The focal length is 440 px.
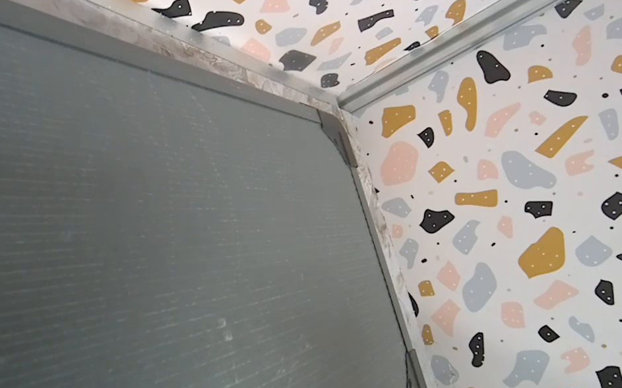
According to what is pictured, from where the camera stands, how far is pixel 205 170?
18.3cm

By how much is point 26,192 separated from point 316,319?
15.0cm

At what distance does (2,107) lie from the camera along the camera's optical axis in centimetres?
11.0

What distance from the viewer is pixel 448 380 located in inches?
26.39

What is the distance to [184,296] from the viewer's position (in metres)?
0.15

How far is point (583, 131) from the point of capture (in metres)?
0.62

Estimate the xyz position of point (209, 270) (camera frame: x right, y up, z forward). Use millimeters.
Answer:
(-39, -28, 165)

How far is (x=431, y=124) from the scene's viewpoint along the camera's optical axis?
2.264 ft

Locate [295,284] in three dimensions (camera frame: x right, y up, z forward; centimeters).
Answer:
(-0.9, -4.1, 21.6)

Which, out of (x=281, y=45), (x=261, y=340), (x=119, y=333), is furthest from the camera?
(x=281, y=45)

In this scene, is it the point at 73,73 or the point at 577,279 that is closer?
the point at 73,73

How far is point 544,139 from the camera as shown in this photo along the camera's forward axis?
634 millimetres

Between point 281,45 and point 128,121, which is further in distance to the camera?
point 281,45

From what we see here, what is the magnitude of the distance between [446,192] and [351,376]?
1.584 feet

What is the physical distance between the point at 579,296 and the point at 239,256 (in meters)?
0.55

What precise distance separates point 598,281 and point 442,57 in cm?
31.4

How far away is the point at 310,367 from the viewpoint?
0.668 feet

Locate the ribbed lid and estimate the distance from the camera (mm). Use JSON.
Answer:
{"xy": [128, 248], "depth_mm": 134}
